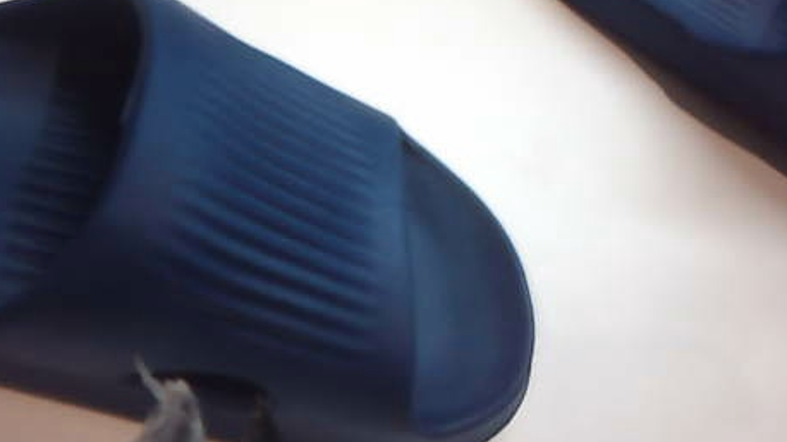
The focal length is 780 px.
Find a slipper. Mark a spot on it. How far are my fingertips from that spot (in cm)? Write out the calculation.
Where the fingertips would meet: pixel (220, 430), depth: about 9.5 cm
Slipper: pixel (31, 193), depth: about 21.1 cm
Forward = object depth - fingertip depth = 21.1 - 9.5 = 11.6 cm
Right of the fingertips: about -6.2 cm
Down from the fingertips: about -1.7 cm
Straight-line distance = sqrt(forward^2 + right^2 + down^2) = sqrt(11.6^2 + (-6.2)^2 + (-1.7)^2) = 13.3 cm
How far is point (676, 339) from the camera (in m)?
0.288
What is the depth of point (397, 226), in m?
0.206
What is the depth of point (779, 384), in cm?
29.1
